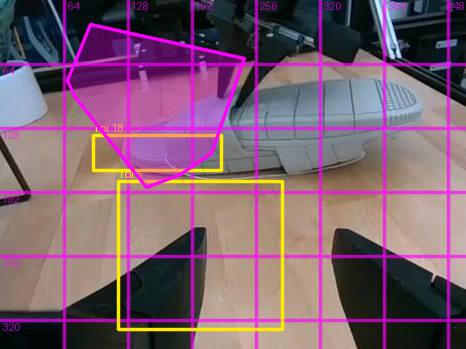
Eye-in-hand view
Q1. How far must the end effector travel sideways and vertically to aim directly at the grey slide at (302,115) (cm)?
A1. right 4.6 centimeters, then up 0.1 centimeters

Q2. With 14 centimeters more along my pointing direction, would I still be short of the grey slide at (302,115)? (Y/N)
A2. Y

